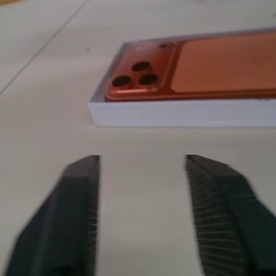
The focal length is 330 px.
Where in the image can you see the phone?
[263, 68]

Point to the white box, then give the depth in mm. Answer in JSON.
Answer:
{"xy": [220, 113], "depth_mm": 204}

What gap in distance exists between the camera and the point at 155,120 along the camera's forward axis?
22.1cm

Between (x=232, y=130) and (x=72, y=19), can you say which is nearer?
(x=232, y=130)

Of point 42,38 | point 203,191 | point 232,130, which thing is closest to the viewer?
point 203,191

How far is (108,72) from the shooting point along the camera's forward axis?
0.851ft

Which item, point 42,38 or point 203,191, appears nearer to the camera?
point 203,191

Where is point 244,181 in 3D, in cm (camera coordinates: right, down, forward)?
(2.5, 1.1, 8.1)

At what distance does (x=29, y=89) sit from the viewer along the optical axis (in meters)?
0.31

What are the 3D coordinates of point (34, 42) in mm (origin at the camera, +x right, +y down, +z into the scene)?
(-126, -117, 394)

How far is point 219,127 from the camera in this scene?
0.689 ft

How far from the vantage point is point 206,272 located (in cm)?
8.6

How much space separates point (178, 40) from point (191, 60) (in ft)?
0.13

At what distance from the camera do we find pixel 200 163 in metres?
0.10

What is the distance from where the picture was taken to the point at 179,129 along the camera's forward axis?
218mm

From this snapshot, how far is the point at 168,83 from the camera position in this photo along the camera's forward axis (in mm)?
222

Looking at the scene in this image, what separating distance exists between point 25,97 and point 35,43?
0.407ft

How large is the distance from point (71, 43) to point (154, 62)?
6.12 inches

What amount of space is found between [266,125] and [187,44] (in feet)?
0.31
